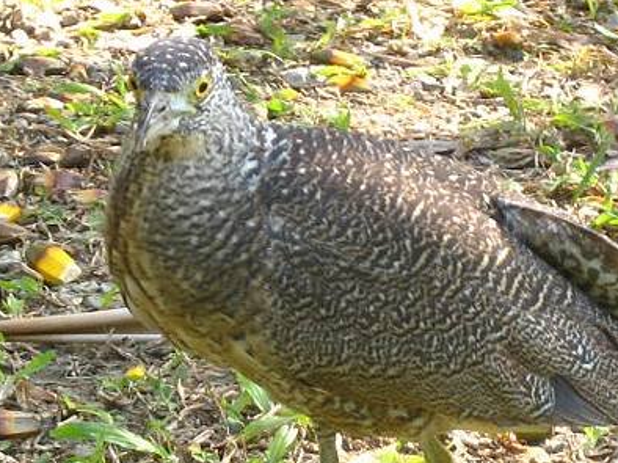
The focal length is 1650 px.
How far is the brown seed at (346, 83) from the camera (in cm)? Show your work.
Opposite edges: (328, 84), (367, 81)
Real size ≈ 17.3 cm
Size in pixels = √((367 - 328)² + (84 - 81)²) = 39 px
Distance from the camera = focal length · real size / size in pixels = 1650 · 17.3 / 39 = 731.9 cm
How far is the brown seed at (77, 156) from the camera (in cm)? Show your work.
Opposite edges: (61, 156), (91, 156)
Real size ≈ 12.1 cm
Size in pixels = 91 - 61 = 30 px
Distance from the camera = focal length · real size / size in pixels = 1650 · 12.1 / 30 = 665.5 cm
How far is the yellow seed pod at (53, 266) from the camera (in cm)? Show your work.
Opposite edges: (32, 245), (73, 281)
Real size ≈ 19.4 cm
Size in pixels = √((73 - 32)² + (281 - 245)²) = 55 px
Distance from the camera = focal length · real size / size in pixels = 1650 · 19.4 / 55 = 582.0 cm
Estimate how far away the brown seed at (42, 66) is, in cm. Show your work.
Opposite edges: (12, 63), (67, 69)
Real size ≈ 24.0 cm
Size in pixels = √((67 - 12)² + (69 - 63)²) = 55 px
Distance from the camera = focal length · real size / size in pixels = 1650 · 24.0 / 55 = 720.0 cm
